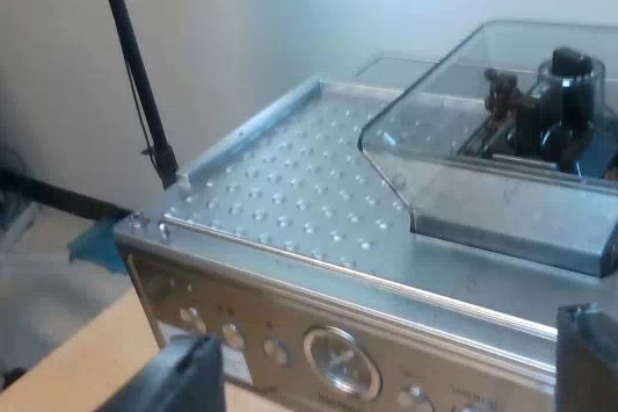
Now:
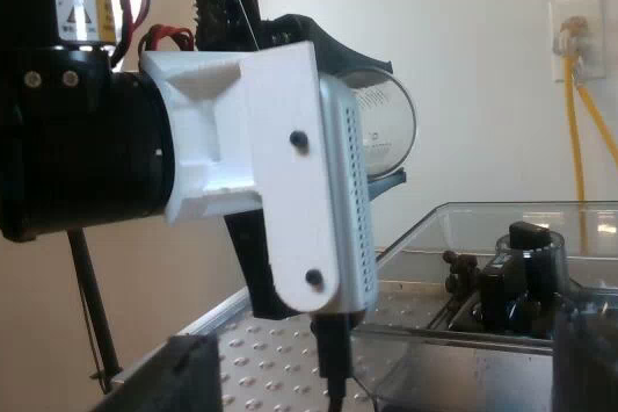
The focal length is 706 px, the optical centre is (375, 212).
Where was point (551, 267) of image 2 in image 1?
[589, 96]
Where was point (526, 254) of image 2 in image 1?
[566, 83]
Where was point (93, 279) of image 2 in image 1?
[139, 57]
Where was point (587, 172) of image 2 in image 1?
out of view
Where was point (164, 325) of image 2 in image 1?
[207, 104]
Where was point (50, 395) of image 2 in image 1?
[102, 161]
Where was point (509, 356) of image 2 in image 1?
[536, 186]
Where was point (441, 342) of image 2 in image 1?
[475, 169]
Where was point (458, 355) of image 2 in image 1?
[490, 181]
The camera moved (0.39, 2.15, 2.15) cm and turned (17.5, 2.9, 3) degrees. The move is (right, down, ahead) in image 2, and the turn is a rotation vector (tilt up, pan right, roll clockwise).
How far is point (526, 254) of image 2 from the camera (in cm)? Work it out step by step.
Match in image 1: (566, 83)
Lens distortion: small
Corrected for the turn = (566, 83) rotated by (-17.5, -2.9, -3) degrees = (525, 292)
Disparity in y = 292 - 254 = 38 px
Pixels from centre = 292 - 212 = 80 px
Depth = (focal length · move down - pixels from centre · move ahead) / disparity = (706 · 2.15 - 80 · 2.15) / 38 = (1517.9 - 172) / 38 = 1345.9 / 38 = 35.4 cm
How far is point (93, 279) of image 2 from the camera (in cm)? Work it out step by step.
Match in image 1: (139, 57)
Lens distortion: small
Corrected for the turn = (139, 57) rotated by (-17.5, -2.9, -3) degrees = (101, 288)
Disparity in y = 288 - 279 = 9 px, too small to triangulate
Estimated depth ≈ 117.8 cm
